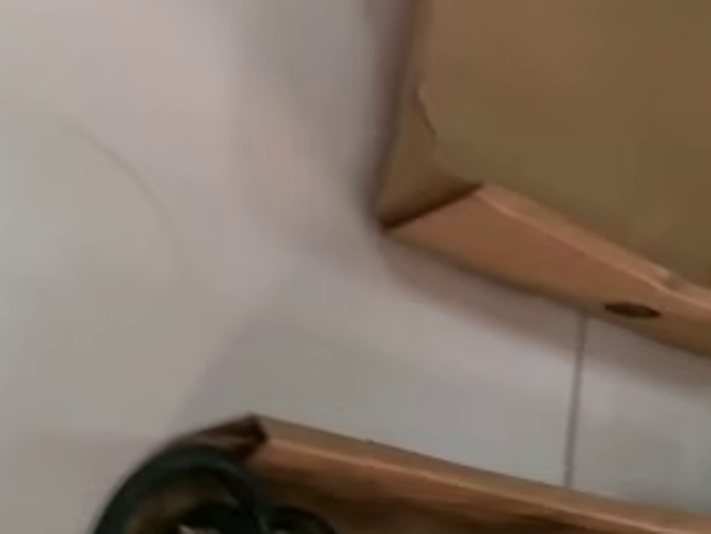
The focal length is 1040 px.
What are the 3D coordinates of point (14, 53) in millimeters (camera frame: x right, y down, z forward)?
(-94, -59, 286)

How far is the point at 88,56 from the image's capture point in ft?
0.970

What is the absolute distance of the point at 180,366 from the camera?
0.947ft

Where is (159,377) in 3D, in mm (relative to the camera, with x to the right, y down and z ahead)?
(-54, 30, 285)

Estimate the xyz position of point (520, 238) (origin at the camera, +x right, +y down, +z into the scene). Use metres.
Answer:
(0.048, -0.008, 0.300)

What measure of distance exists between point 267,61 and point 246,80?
10 millimetres

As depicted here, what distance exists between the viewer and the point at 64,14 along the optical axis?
29.5 centimetres

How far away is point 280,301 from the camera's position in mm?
307

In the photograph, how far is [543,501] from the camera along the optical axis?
0.271 metres

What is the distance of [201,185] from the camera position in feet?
0.996

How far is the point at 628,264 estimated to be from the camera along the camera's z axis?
303 mm

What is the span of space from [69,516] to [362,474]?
0.250ft

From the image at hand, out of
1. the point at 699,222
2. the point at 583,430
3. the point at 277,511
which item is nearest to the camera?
the point at 277,511

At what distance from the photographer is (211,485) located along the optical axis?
0.252 m

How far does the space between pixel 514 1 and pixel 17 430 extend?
0.226 metres

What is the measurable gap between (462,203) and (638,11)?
16.0cm

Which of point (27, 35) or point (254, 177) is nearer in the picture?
point (27, 35)

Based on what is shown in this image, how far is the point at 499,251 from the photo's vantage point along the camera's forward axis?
31.4 centimetres

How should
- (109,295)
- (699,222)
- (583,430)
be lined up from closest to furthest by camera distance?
(109,295) → (583,430) → (699,222)

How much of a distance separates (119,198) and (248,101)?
0.172 ft

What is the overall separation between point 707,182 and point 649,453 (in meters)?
0.111

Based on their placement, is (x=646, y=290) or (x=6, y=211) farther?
(x=646, y=290)

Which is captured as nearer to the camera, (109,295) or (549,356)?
(109,295)
